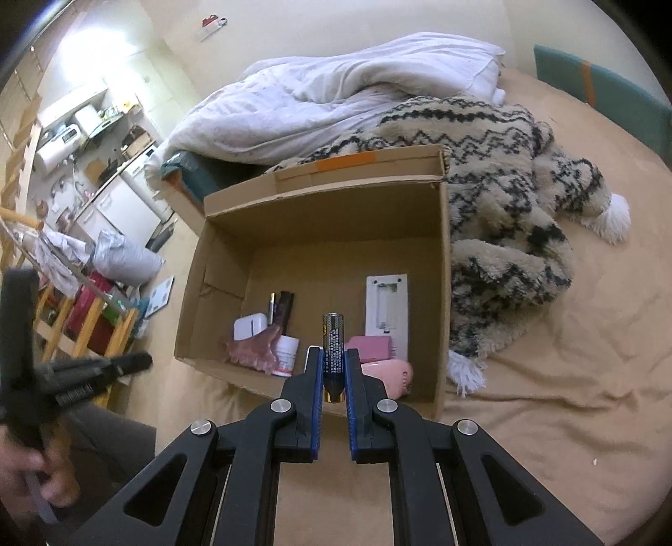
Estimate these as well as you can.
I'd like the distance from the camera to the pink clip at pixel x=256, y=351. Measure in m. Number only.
0.294
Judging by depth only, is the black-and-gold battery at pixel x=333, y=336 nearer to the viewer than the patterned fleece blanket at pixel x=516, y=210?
Yes.
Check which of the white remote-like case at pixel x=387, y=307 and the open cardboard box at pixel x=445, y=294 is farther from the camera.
white remote-like case
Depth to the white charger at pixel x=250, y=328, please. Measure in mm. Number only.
324
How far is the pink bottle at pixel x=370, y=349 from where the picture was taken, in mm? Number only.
239
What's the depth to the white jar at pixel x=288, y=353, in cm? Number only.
29.3
